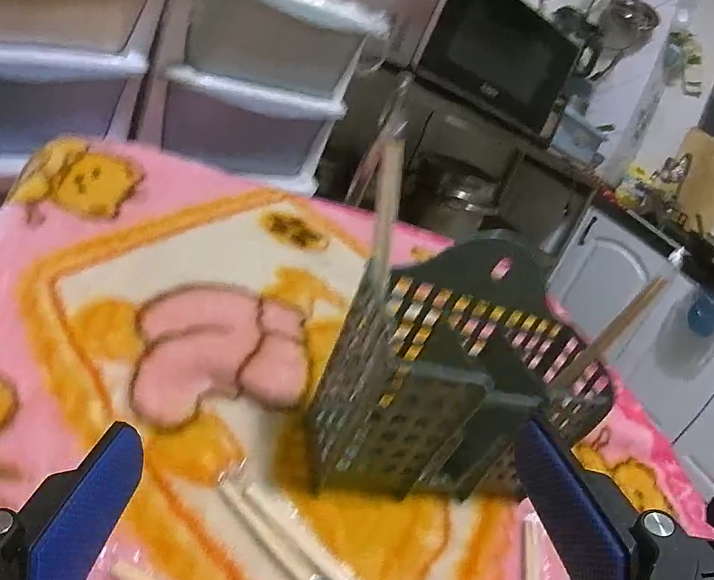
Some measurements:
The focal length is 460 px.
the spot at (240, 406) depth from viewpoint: 11 inches
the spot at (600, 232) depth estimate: 63 inches
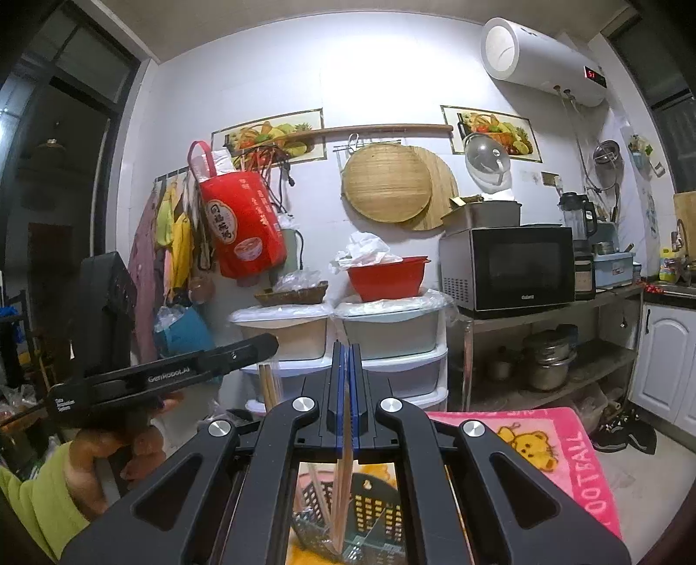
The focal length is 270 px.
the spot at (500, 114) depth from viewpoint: 42 inches
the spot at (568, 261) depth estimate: 26 inches
